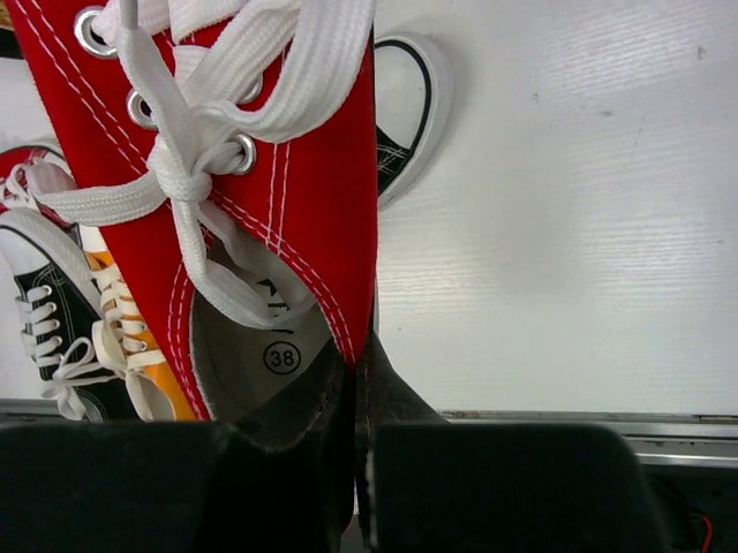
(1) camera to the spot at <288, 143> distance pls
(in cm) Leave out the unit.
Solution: 10.4
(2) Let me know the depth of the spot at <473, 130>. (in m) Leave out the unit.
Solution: 0.316
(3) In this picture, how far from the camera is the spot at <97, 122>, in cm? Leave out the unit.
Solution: 10.5
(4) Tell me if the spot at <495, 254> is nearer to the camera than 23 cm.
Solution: no
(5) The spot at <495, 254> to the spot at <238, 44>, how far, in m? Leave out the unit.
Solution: 0.275
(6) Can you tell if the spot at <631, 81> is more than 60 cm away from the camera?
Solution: no
